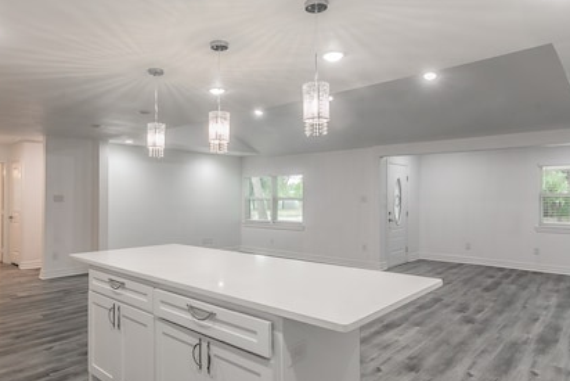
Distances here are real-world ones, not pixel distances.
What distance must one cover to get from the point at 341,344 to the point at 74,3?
7.54 feet

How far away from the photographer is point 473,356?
3.51 m

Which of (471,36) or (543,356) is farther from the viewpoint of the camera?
(543,356)

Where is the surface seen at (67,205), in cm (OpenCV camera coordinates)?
(-386, 27, 651)

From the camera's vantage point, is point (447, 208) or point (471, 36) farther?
point (447, 208)

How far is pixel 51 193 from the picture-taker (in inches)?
248

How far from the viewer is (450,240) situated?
842 centimetres

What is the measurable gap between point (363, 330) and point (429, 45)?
9.07 feet

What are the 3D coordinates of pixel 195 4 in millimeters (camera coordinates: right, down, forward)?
(-502, -1020, 2119)

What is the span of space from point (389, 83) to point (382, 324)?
276 centimetres

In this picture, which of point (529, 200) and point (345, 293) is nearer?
point (345, 293)

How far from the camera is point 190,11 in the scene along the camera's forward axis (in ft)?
7.20

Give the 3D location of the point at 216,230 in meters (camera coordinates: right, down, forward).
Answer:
(-1.66, 0.96, 9.03)

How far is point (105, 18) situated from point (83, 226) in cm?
546

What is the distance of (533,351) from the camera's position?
145 inches

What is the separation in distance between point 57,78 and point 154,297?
2296 mm

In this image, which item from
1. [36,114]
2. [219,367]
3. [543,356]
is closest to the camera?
[219,367]

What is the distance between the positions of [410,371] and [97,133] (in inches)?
221

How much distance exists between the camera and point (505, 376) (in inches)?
124

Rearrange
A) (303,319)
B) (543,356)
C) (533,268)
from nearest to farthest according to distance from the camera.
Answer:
(303,319) < (543,356) < (533,268)

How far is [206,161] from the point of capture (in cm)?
882

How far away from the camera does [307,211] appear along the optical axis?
8.54 m

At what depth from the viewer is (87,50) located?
2.69 metres
